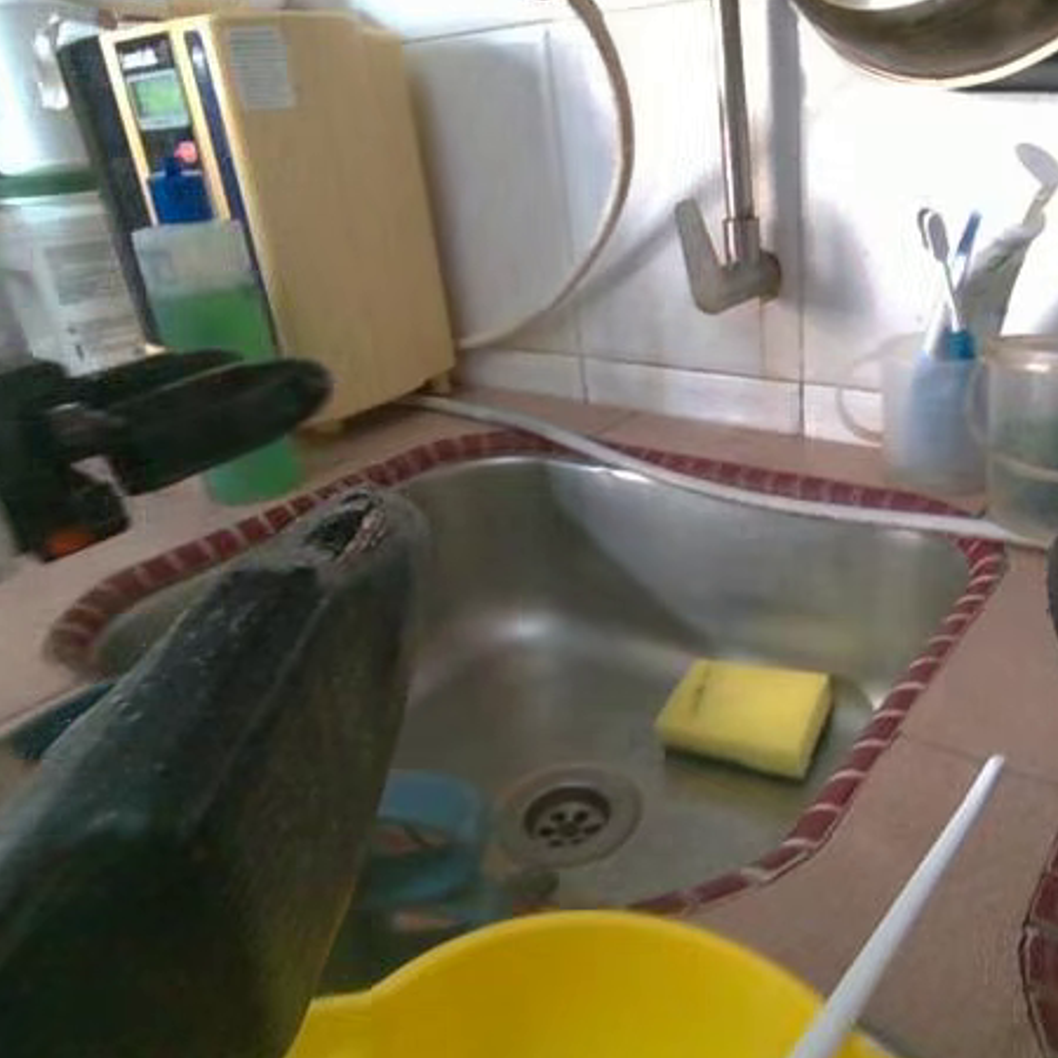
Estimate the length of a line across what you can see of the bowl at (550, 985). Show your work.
Actual span ≈ 8.1 cm
Edges: (375, 985), (807, 985)
Span in pixels = 807 - 375 = 432 px
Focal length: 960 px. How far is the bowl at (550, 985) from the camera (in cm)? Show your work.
Depth = focal length * actual span / span in pixels = 960 * 8.1 / 432 = 18.0 cm
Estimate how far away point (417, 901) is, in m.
0.200
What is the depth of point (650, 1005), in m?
0.188
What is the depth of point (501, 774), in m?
0.586
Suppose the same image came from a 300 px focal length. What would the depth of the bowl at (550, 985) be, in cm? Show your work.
Depth = focal length * actual span / span in pixels = 300 * 8.1 / 432 = 5.6 cm
